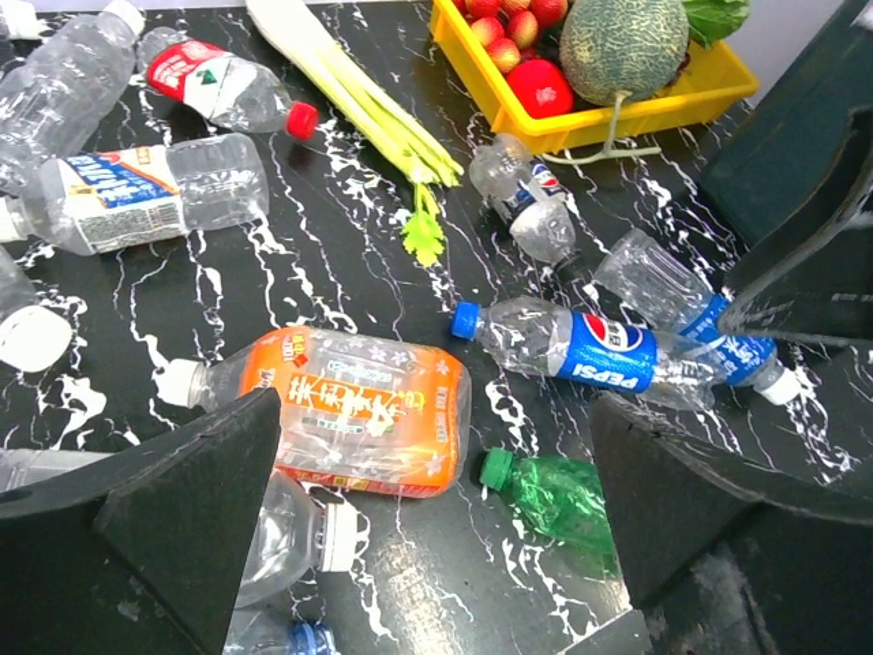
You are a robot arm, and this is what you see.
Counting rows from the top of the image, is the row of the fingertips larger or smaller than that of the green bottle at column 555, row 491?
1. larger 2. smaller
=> 2. smaller
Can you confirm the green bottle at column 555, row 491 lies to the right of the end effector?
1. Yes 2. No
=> 1. Yes
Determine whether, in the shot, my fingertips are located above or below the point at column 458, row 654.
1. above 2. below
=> 1. above
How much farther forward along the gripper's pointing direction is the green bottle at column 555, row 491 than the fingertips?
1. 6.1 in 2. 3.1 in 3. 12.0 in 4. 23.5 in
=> 2. 3.1 in
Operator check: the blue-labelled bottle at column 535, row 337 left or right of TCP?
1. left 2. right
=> 2. right
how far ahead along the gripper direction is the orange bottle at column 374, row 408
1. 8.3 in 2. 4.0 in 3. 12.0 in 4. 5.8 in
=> 2. 4.0 in
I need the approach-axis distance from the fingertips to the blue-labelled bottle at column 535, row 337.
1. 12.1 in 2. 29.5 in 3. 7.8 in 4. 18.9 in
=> 3. 7.8 in
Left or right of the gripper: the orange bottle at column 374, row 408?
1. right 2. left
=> 2. left
